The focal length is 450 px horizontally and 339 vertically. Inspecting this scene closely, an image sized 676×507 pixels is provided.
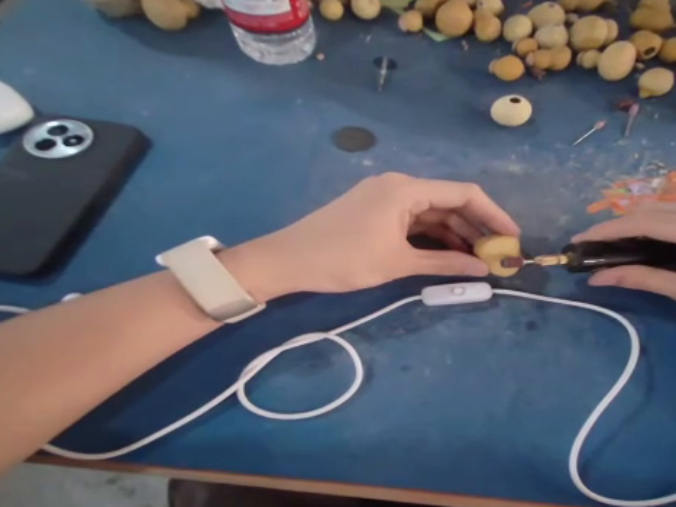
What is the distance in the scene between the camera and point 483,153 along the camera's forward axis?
13.63 inches

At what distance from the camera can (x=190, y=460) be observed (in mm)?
250

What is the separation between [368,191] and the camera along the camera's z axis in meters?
0.247

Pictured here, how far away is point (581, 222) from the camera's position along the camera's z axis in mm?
302

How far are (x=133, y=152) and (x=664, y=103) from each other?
425 millimetres

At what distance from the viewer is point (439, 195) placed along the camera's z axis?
0.804 feet

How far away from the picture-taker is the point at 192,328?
25.1 cm

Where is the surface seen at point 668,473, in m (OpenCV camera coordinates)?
(0.182, 0.162, 0.204)

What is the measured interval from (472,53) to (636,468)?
0.439 m

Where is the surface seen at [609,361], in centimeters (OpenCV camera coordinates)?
(16.6, 8.7, 24.3)

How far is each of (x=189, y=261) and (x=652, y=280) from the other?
0.260 meters

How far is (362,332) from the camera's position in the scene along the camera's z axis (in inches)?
10.86

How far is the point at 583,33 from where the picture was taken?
38.0 cm

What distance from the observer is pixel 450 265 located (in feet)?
0.857

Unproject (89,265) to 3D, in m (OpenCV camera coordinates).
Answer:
(-0.156, 0.013, 0.327)
